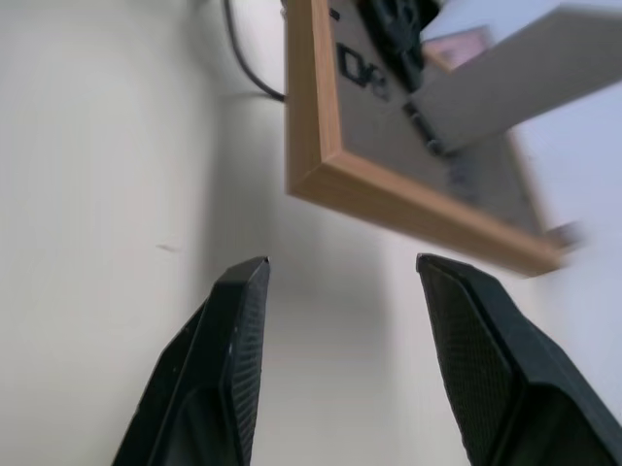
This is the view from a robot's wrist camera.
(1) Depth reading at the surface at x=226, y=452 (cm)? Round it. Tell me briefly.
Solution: In this image, the depth of the surface at x=226, y=452 is roughly 7cm.
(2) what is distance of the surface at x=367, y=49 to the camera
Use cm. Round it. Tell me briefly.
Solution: The camera is separated from the surface at x=367, y=49 by 18cm.
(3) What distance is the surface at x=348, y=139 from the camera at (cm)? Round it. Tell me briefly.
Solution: The z-distance from the camera to the surface at x=348, y=139 is 14cm.
